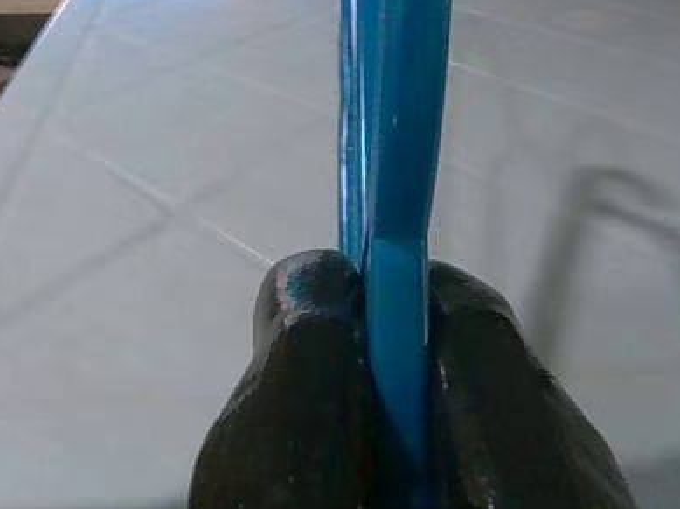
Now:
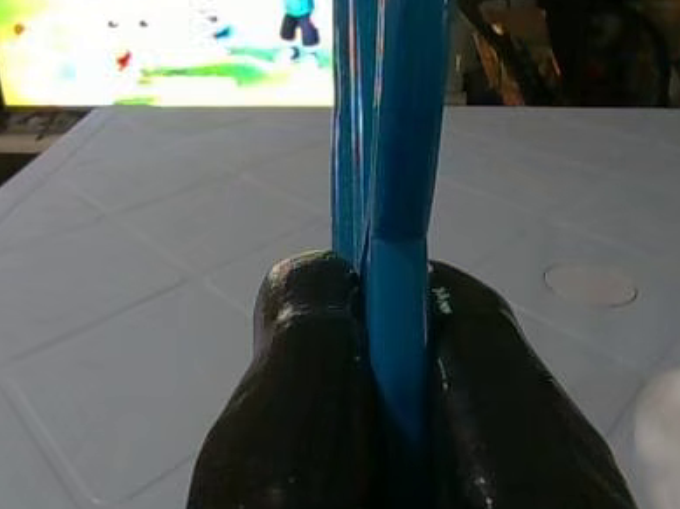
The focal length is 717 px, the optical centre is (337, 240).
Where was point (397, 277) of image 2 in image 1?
on the gripper
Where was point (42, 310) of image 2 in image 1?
[195, 36]
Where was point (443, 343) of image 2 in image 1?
on the gripper
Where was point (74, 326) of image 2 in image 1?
[226, 43]
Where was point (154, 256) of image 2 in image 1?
[254, 8]
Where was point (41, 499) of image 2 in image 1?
[283, 112]
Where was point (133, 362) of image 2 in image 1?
[290, 57]
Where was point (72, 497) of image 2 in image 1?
[303, 111]
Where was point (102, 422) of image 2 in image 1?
[293, 82]
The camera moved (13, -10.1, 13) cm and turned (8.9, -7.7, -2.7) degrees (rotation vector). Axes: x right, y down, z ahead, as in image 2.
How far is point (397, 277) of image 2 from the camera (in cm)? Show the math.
Match in image 1: it moves with the camera, so can't triangulate
Estimated depth: about 7.4 cm
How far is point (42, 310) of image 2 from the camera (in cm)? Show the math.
Match in image 1: (195, 36)
Lens distortion: small
Corrected for the turn = (195, 36) rotated by (-8.9, 7.7, 2.7) degrees = (303, 151)
Parallax in x = 303 - 42 = 261 px
Pixels from centre = 303 - 337 = -34 px
Depth = (focal length * move right - pixels from centre * move ahead) / parallax = (717 * 13 - (-34) * 13) / 261 = (9321 - (-442)) / 261 = 9763 / 261 = 37.4 cm
